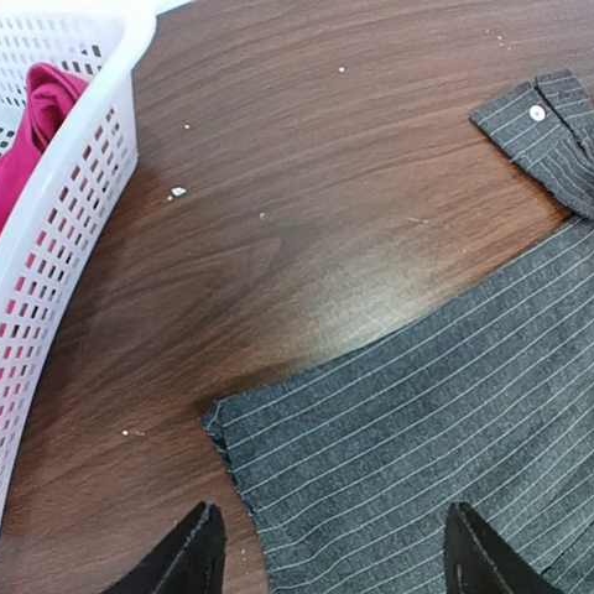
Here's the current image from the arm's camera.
- After mirroring the image top-to-bottom, is the buttoned cuff @ x=542, y=130 on the right or left side?
- right
- A gripper heading camera-left to come level with the buttoned cuff @ x=542, y=130 halts here. Which error is this, stopped short or overshot?
- overshot
